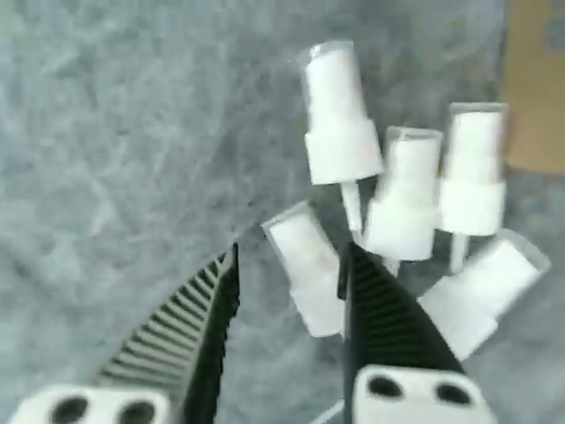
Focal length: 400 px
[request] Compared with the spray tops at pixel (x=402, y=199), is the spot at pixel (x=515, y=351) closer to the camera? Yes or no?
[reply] no
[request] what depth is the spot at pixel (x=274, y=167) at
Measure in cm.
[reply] 13.7 centimetres
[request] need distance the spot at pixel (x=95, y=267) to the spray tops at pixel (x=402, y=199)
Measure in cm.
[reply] 10.5 centimetres
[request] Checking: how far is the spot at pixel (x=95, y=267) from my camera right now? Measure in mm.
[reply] 138 millimetres
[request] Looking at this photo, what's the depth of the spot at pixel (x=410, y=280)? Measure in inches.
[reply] 5.8 inches
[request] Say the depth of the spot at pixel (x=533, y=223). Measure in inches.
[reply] 5.7 inches
